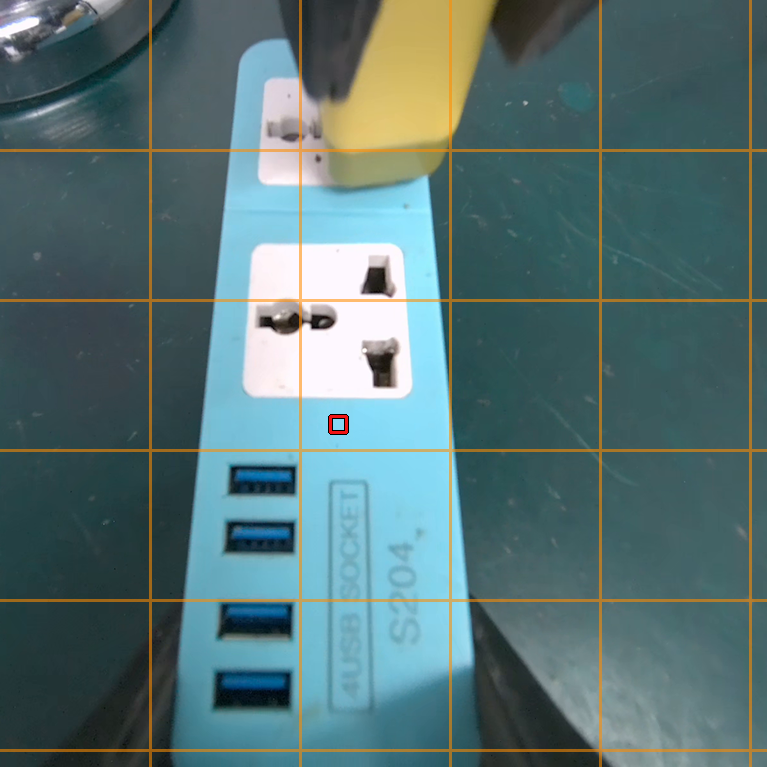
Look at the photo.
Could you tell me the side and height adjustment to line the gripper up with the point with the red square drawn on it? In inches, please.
The planar move that aligns the end effector with the point with the red square drawn on it is 0.1 inches to the right and 1.7 inches up.

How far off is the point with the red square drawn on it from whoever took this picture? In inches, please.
Along the camera's viewing axis, the point with the red square drawn on it is 3.2 inches out.

